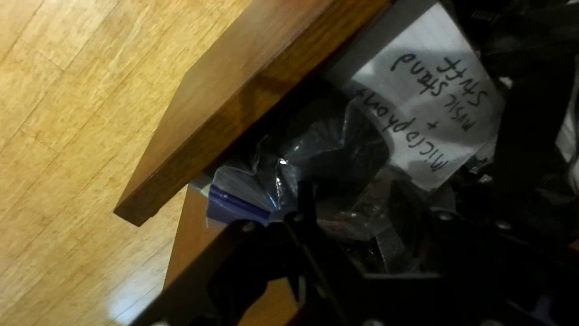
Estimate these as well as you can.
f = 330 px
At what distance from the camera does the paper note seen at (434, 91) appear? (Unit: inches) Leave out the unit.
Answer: 7.8
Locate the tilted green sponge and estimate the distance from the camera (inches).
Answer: Tilted green sponge not visible
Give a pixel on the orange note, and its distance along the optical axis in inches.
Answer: Not visible
